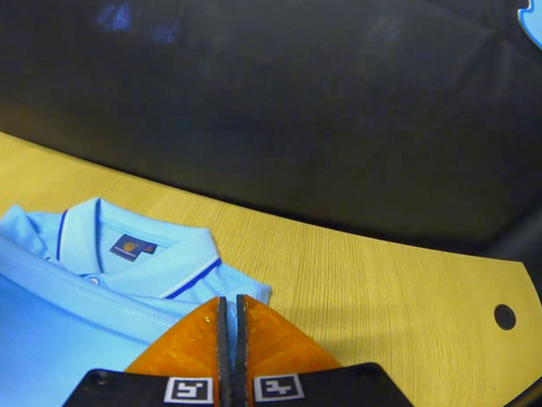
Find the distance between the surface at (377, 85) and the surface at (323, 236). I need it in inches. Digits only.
8.4

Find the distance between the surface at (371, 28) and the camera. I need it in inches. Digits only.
8.3

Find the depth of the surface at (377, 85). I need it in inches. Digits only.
9.8

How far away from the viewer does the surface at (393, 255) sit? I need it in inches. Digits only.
13.7

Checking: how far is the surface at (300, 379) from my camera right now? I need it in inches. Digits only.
2.7

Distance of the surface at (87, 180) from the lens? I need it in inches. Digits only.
13.2

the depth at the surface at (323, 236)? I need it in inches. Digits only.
14.1

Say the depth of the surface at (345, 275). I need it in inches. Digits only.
12.0

